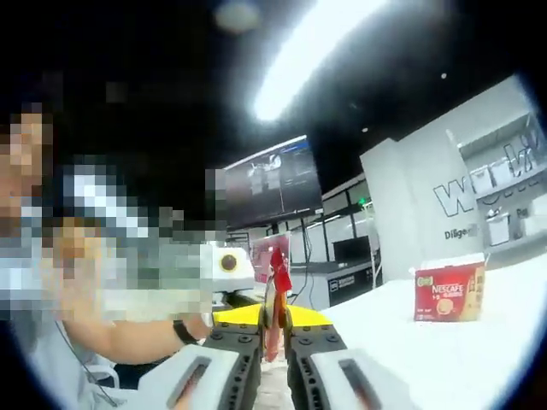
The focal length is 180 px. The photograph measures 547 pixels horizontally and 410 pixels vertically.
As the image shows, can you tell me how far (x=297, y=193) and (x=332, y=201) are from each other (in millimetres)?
3999

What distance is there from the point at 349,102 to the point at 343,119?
32.6 cm

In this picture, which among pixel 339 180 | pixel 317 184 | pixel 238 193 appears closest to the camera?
pixel 317 184

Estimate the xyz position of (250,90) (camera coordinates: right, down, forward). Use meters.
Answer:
(-0.267, -1.461, 1.599)

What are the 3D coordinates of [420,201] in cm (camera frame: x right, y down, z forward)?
(213.3, -30.4, 201.4)

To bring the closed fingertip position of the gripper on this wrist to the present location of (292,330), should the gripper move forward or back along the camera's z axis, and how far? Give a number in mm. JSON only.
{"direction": "back", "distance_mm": 51}

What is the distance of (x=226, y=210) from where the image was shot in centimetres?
86.9

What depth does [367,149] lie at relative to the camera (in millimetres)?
2649

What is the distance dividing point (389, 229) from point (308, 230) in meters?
2.825

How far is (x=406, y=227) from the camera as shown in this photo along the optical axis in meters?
2.062

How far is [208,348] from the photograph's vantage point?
0.055 metres

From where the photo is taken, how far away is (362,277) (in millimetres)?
2401

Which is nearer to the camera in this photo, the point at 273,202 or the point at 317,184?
the point at 317,184

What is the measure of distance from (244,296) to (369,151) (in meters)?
3.144

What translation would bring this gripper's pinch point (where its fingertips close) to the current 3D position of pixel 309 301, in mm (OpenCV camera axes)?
(483, 1085, 2231)

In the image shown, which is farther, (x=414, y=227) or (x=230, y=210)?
(x=414, y=227)

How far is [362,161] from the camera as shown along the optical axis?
2726mm

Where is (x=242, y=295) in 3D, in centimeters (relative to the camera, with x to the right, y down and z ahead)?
(-4.3, 9.9, 22.3)

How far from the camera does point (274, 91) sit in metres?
1.492

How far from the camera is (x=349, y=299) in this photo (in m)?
2.223

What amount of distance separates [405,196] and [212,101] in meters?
2.833

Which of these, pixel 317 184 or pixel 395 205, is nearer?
pixel 317 184

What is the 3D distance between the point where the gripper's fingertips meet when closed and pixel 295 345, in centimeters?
6.4

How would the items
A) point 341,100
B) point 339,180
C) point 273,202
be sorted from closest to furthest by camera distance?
point 273,202 → point 341,100 → point 339,180

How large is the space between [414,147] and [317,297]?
2.709 metres

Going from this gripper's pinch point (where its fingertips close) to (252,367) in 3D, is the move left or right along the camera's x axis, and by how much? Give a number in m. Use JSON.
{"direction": "left", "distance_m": 0.020}

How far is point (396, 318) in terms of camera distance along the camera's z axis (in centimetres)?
45.1
